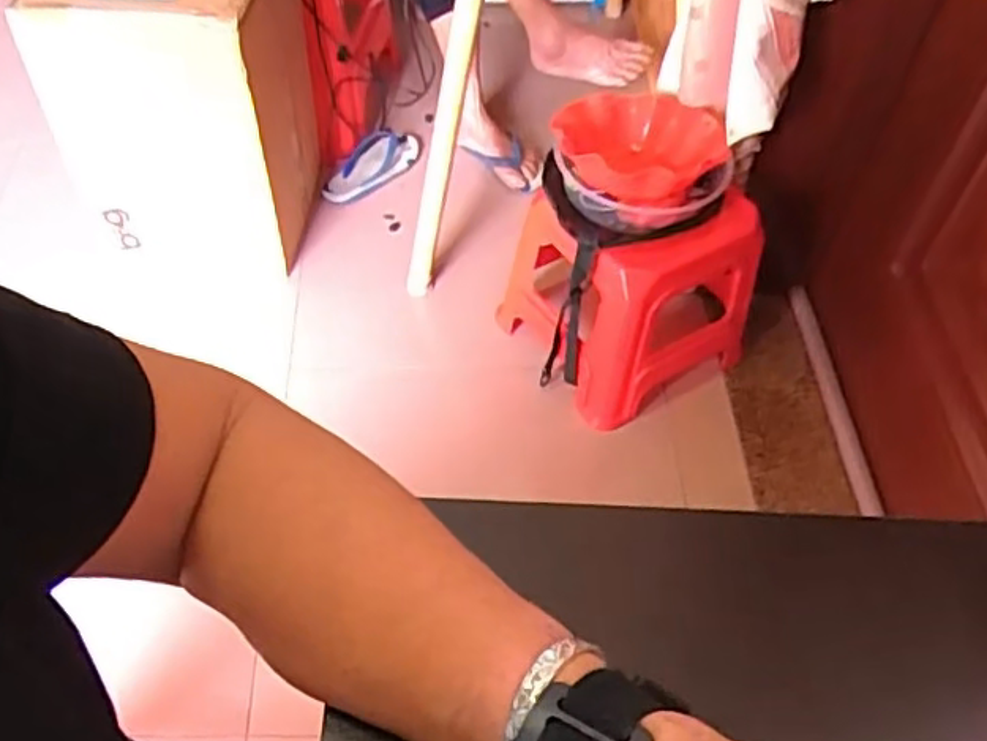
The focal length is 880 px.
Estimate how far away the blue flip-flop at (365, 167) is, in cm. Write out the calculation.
Edges: (322, 195), (419, 138)
True size ≈ 22.1 cm
Size in pixels = √((419 - 322)² + (195 - 138)²) = 113 px
Distance = focal length × true size / size in pixels = 880 × 22.1 / 113 = 172.1 cm
